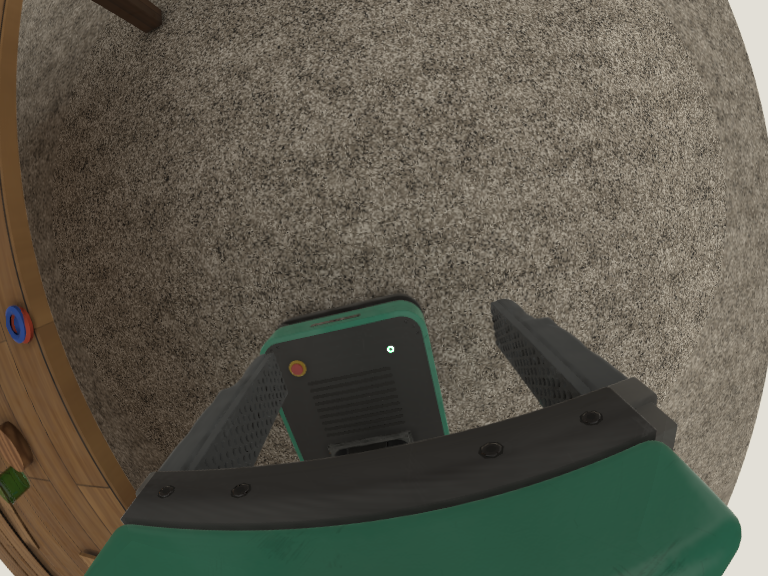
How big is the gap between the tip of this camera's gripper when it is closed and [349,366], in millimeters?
815

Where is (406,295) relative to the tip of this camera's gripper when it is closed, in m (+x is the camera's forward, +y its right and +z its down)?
(0.911, 0.065, -0.009)

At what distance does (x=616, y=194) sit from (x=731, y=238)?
709 mm

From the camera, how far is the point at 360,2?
97.6cm

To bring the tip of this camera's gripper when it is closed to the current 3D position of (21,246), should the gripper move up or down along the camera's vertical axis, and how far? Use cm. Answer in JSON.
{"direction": "up", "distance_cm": 10.5}

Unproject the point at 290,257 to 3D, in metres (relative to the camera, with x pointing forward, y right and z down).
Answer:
(1.168, -0.299, -0.098)

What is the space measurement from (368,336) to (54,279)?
1447 mm

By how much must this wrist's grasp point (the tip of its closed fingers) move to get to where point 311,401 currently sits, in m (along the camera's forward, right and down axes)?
(0.816, -0.203, 0.287)

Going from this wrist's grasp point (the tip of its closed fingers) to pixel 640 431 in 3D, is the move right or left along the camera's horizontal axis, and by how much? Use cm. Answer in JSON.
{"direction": "right", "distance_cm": 4.5}

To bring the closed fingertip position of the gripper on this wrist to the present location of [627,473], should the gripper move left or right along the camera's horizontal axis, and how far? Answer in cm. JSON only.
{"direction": "right", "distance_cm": 3.7}

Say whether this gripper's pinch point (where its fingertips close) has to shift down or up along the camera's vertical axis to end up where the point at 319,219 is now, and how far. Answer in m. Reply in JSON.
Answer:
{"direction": "up", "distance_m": 0.245}

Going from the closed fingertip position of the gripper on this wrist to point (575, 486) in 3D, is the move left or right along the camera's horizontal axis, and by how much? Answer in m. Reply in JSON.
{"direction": "right", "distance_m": 0.029}

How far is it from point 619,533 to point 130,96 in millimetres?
1587

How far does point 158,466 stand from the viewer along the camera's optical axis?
1.388 meters

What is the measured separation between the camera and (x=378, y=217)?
44.75 inches

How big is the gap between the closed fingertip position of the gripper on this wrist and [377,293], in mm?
1007

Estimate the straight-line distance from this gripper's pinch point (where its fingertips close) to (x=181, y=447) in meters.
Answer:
0.107

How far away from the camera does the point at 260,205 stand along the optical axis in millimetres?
1132

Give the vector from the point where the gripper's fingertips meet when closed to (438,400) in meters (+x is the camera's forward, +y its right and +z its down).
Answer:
(0.810, 0.150, 0.280)

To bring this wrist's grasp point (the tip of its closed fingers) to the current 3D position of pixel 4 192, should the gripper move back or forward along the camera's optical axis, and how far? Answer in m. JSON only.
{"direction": "forward", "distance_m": 0.215}
